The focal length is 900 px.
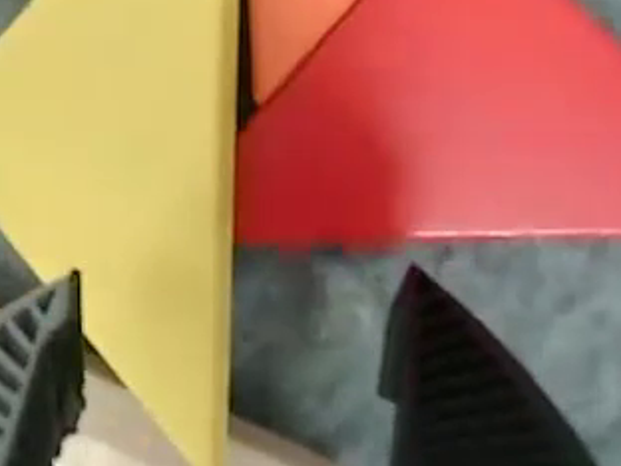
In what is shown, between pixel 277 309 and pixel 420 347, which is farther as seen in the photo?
pixel 277 309

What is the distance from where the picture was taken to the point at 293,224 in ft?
0.448

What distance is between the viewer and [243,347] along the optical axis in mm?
149

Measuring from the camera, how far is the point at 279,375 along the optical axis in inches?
5.90

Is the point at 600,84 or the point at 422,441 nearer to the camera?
the point at 422,441

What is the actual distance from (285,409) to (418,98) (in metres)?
0.055

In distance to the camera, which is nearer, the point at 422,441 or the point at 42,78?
the point at 422,441

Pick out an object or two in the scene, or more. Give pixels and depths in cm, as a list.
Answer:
- large red triangle (484,114): 13.4 cm
- yellow triangle (114,114): 12.7 cm

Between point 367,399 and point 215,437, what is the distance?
0.029 m

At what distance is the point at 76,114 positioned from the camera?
12.8 cm

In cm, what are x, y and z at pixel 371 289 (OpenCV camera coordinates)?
(0.9, 0.9, 14.7)

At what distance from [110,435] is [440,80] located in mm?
74

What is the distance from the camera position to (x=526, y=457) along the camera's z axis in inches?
3.69

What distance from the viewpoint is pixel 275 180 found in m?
0.135

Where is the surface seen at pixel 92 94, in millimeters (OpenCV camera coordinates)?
(-31, -20, 127)

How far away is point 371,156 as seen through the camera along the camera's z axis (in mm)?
135

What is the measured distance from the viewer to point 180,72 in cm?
12.3
